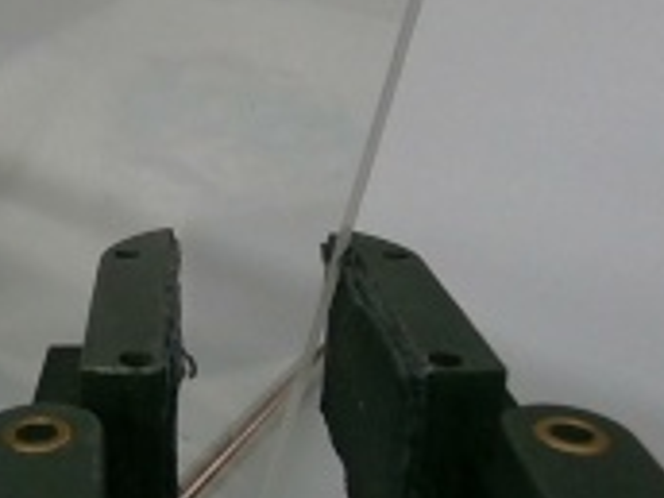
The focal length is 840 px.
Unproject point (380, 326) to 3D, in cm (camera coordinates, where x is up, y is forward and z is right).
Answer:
(-0.8, 8.9, 0.4)

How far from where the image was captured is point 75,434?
0.07 metres

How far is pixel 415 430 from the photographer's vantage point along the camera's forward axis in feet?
0.26

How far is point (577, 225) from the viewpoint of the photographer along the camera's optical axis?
0.21 metres

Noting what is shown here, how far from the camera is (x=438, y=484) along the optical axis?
0.08 meters

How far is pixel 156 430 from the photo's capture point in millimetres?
79

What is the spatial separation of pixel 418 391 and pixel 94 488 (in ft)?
0.10

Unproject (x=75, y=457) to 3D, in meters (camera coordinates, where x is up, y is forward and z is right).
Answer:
(-0.018, 0.068, -0.022)

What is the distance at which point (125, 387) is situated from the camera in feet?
0.25

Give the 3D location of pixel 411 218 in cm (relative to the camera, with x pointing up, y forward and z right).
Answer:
(0.7, 20.5, 1.7)

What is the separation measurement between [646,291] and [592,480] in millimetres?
133

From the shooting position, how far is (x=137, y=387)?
78 millimetres

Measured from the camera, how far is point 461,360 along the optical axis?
8.2 cm

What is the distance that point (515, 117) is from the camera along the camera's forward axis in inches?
9.04
